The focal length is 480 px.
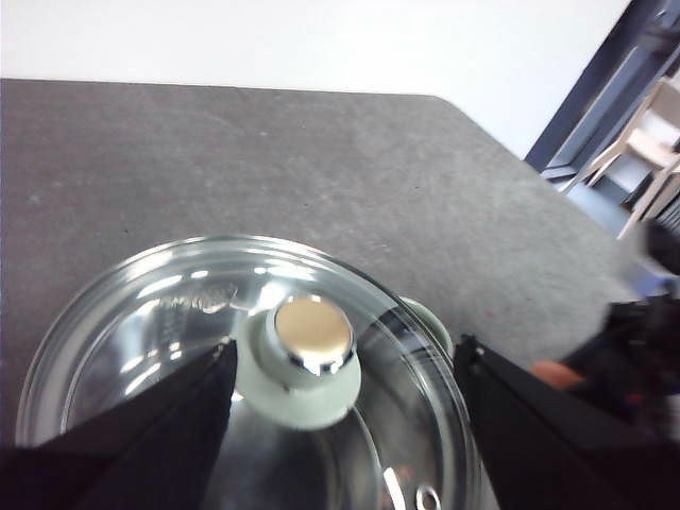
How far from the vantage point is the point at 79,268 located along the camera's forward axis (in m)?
0.432

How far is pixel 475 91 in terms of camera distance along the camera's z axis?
1137mm

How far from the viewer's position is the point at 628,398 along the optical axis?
283 millimetres

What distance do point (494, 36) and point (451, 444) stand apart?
962 mm

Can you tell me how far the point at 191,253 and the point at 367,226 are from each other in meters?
0.343

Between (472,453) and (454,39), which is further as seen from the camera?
(454,39)

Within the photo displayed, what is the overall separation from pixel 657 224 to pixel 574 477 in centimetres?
26.9

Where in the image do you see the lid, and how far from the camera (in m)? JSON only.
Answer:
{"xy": [137, 318], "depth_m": 0.296}

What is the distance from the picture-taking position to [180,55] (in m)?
0.689

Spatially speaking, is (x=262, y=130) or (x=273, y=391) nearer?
(x=273, y=391)

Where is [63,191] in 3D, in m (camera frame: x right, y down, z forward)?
(-0.287, -0.064, 0.489)

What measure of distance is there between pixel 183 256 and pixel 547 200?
758mm

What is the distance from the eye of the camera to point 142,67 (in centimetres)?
67.1

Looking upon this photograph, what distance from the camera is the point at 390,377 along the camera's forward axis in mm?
346

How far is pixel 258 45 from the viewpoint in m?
0.747

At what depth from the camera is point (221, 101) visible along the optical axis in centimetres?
72.8

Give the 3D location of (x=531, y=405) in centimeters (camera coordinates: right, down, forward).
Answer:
(3.5, 2.8, 9.1)

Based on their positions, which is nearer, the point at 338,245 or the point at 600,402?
the point at 600,402
